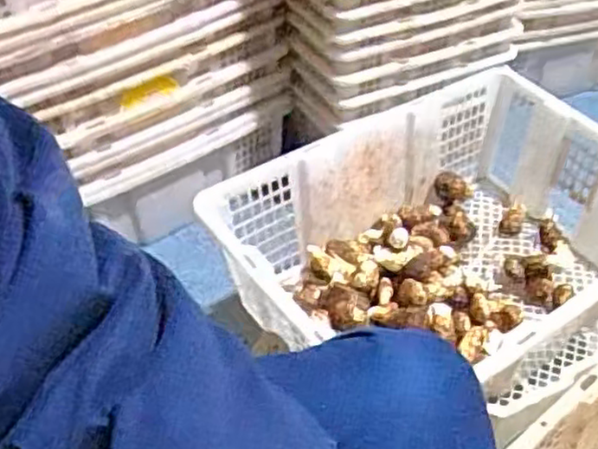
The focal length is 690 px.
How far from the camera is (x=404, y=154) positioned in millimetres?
899

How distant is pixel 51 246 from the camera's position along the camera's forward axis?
322 millimetres

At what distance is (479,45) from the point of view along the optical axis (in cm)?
110.0

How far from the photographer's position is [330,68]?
1.05 m

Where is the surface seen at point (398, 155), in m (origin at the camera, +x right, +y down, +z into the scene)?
(0.131, -0.088, 0.893)

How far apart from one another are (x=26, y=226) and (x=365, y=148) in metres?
0.58

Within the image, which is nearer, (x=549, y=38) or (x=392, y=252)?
(x=392, y=252)

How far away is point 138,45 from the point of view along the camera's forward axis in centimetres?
96.7

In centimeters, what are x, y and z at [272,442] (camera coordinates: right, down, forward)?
(-1.2, 10.4, 32.5)

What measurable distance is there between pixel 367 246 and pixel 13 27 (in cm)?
47.2

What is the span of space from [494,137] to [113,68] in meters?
0.51

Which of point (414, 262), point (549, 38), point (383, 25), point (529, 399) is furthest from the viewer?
point (549, 38)

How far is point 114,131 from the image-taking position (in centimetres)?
100.2

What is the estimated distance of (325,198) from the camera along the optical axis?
0.86 m

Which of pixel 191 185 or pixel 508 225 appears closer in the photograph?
pixel 508 225

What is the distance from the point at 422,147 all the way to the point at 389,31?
22.2 cm

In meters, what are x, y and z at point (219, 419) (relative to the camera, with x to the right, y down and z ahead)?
(-0.035, 0.088, 0.314)

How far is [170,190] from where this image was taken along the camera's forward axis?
1098mm

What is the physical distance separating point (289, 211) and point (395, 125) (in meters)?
0.17

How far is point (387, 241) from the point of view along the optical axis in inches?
32.15

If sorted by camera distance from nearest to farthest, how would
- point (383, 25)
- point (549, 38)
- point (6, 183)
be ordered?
point (6, 183)
point (383, 25)
point (549, 38)

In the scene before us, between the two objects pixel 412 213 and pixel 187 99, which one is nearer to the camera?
pixel 412 213

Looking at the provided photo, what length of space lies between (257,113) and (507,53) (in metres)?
0.43
